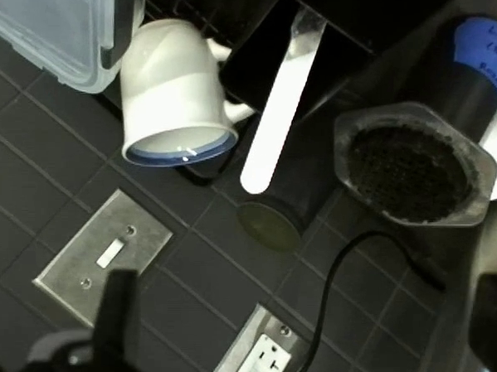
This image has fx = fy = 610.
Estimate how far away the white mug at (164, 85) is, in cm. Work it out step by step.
Real span ≈ 11.6 cm
Edge pixels: (149, 22), (184, 164)
Apparent span = √((184 - 149)² + (164 - 22)²) = 146 px
Depth = focal length × real span / apparent span = 610 × 11.6 / 146 = 48.5 cm
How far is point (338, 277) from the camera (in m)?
0.585
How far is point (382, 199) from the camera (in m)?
0.385
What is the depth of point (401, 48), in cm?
45.1
